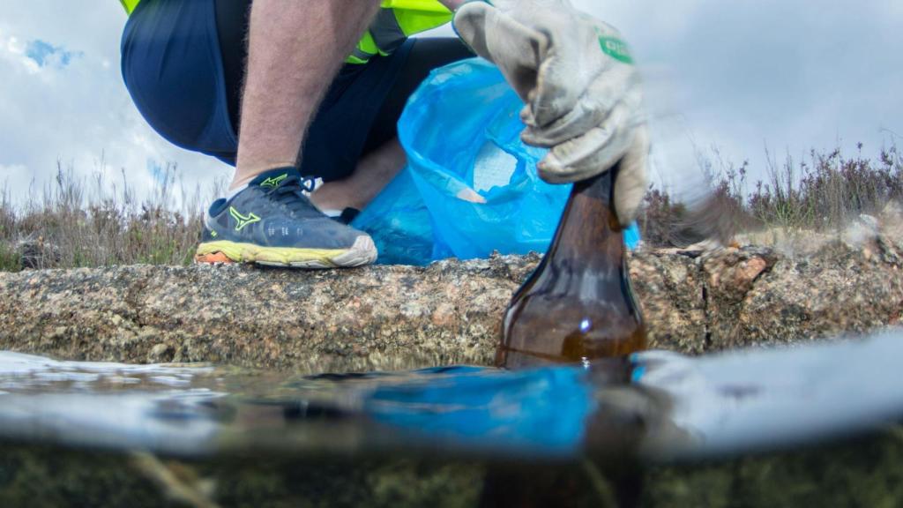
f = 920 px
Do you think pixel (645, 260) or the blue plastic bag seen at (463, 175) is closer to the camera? pixel (645, 260)
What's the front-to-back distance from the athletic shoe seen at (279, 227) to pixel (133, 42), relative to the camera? approx. 0.30 m
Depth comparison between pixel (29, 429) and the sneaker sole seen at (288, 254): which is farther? the sneaker sole seen at (288, 254)
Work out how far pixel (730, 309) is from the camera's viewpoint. approx. 1.30 m
